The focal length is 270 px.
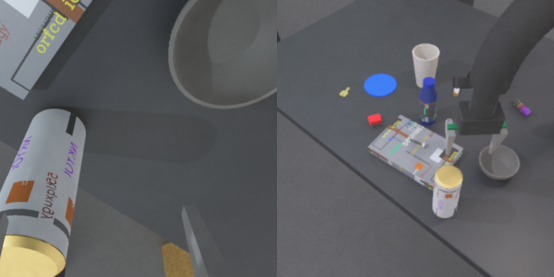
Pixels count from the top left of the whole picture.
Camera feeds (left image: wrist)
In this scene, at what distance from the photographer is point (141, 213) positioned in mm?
349

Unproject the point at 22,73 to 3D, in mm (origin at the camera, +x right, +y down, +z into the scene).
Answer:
(-90, -50, 196)

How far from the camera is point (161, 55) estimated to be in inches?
8.49

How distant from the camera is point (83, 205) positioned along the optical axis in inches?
69.01

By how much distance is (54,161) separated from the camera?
18.7 cm

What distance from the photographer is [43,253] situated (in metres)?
0.14

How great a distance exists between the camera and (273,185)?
1.073 ft

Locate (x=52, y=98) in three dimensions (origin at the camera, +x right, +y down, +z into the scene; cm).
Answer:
(-7.9, -3.7, 23.3)

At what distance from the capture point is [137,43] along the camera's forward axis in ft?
0.68

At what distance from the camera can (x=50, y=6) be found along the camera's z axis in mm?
168
